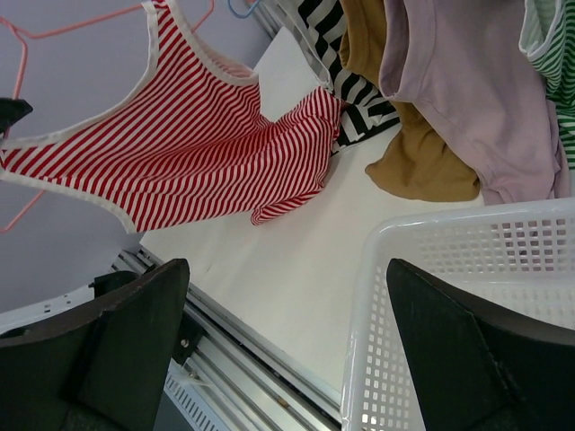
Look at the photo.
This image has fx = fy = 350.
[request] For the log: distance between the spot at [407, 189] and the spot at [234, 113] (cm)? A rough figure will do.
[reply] 27 cm
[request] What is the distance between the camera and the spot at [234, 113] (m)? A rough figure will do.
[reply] 0.51 m
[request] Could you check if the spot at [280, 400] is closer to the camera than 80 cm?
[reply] yep
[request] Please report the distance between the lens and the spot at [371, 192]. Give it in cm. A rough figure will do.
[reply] 54 cm
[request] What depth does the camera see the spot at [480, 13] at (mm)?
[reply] 336 mm
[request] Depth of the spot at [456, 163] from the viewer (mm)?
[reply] 458 mm
